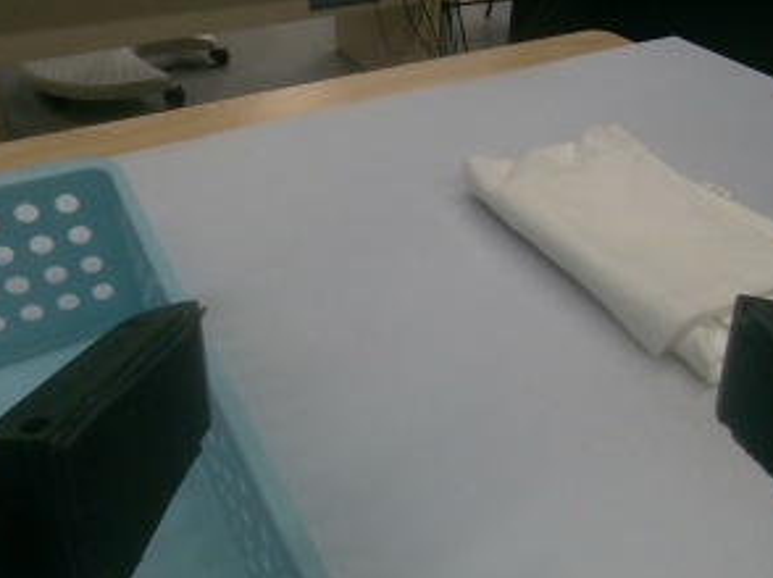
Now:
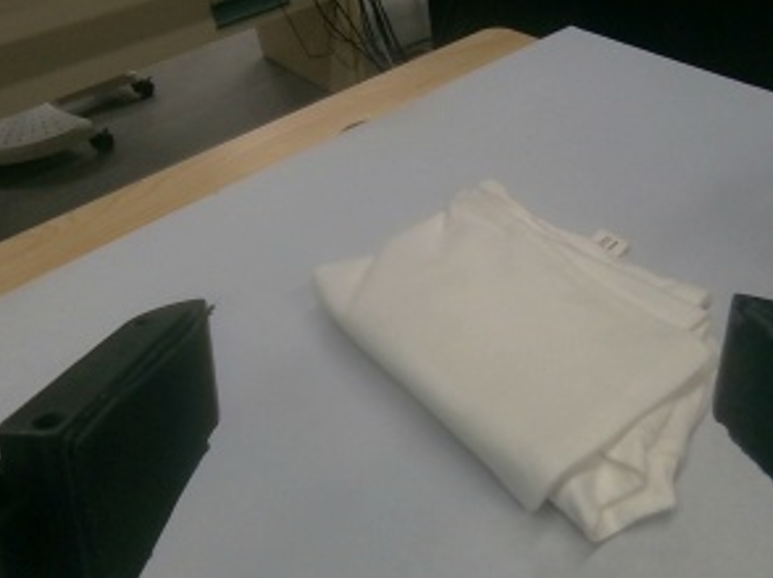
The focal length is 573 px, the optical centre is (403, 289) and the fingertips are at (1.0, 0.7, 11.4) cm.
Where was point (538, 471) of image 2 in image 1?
[671, 314]
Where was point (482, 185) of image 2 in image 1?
[608, 127]
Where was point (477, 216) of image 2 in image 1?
[608, 144]
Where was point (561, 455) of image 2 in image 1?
[691, 305]
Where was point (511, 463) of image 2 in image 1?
[646, 309]
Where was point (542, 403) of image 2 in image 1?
[672, 274]
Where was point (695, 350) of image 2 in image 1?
out of view
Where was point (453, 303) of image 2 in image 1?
[590, 199]
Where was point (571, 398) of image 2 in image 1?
[696, 274]
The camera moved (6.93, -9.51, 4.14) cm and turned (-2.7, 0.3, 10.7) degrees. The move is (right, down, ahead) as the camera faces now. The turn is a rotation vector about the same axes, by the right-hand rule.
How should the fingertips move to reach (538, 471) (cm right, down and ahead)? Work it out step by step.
In image 1: (671, 314)
Lens distortion: small
With the camera's turn undone = (671, 314) rotated by (2.7, -0.3, -10.7) degrees = (665, 237)
Disparity in y = 237 - 471 = -234 px
Pixels from centre = 237 - 289 = -52 px
Depth = (focal length * move down - pixels from centre * move ahead) / disparity = (573 * (-9.51) - (-52) * 4.14) / (-234) = (-5449.23 - (-215.28)) / (-234) = -5233.95 / (-234) = 22.4 cm
Right of the camera = (x - centre x) * depth / focal length = (538 - 403) * 22.4 / 573 = 5.3 cm
Down from the camera = (y - centre y) * depth / focal length = (471 - 289) * 22.4 / 573 = 7.1 cm
Offset = (right, down, depth) - fingertips = (5.3, 7.1, 22.4) - (1.0, 0.7, 11.4) = (4.3, 6.4, 11.0) cm
If I closed now, would that point be between the fingertips? no
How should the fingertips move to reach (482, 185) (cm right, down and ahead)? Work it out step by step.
In image 1: (608, 127)
Lens distortion: small
With the camera's turn undone = (608, 127) rotated by (2.7, -0.3, -10.7) degrees = (571, 62)
Disparity in y = 62 - 185 = -123 px
Pixels from centre = 62 - 289 = -227 px
Depth = (focal length * move down - pixels from centre * move ahead) / disparity = (573 * (-9.51) - (-227) * 4.14) / (-123) = (-5449.23 - (-939.78)) / (-123) = -4509.45 / (-123) = 36.7 cm
Right of the camera = (x - centre x) * depth / focal length = (482 - 403) * 36.7 / 573 = 5.1 cm
Down from the camera = (y - centre y) * depth / focal length = (185 - 289) * 36.7 / 573 = -6.7 cm
Offset = (right, down, depth) - fingertips = (5.1, -6.7, 36.7) - (1.0, 0.7, 11.4) = (4.1, -7.4, 25.3) cm
If I closed now, would that point be between the fingertips? no
